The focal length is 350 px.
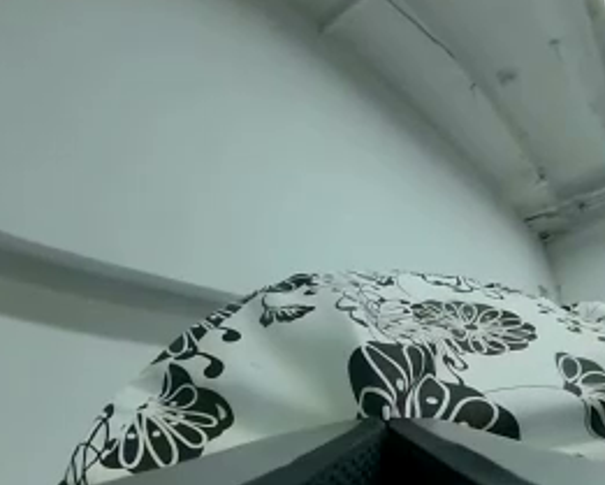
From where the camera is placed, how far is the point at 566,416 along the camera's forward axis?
0.359 ft

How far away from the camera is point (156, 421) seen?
12.4 centimetres

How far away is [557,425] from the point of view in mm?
109

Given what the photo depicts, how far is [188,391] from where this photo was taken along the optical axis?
0.434 ft

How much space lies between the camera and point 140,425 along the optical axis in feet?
0.403

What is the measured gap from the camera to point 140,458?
0.116 m

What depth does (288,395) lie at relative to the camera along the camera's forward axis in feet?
0.414
